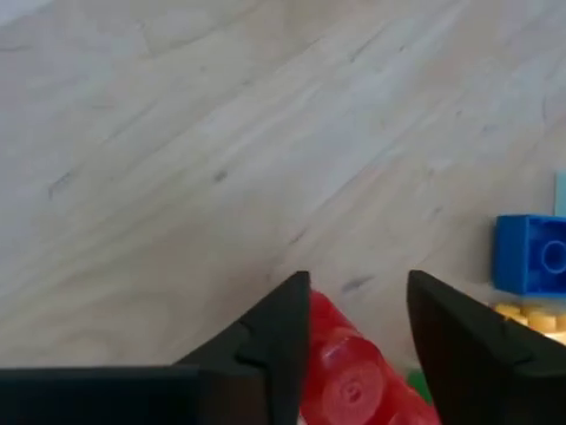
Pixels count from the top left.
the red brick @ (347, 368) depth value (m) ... 0.087
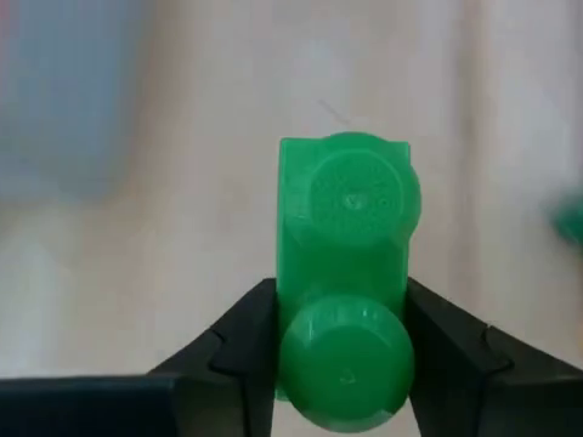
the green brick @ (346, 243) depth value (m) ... 0.079
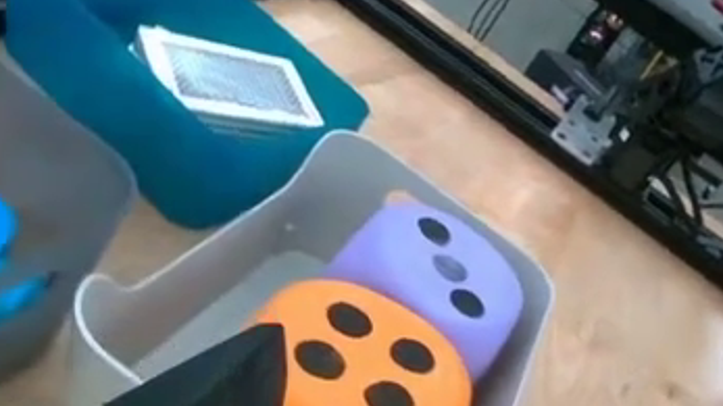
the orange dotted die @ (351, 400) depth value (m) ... 0.209
